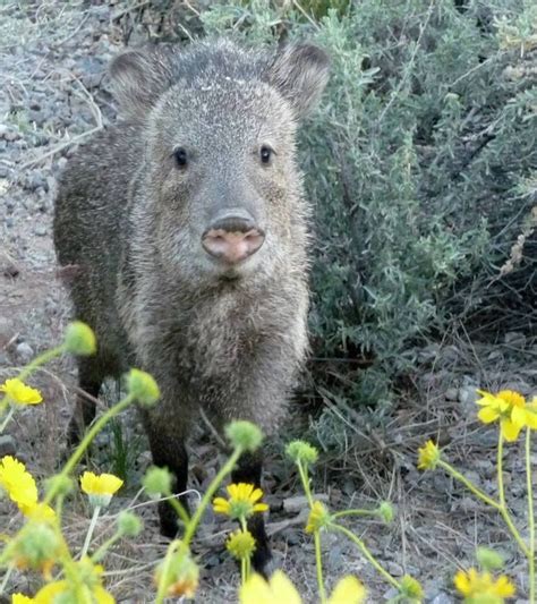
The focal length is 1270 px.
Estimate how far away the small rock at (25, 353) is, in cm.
502.3
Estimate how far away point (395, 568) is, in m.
3.947
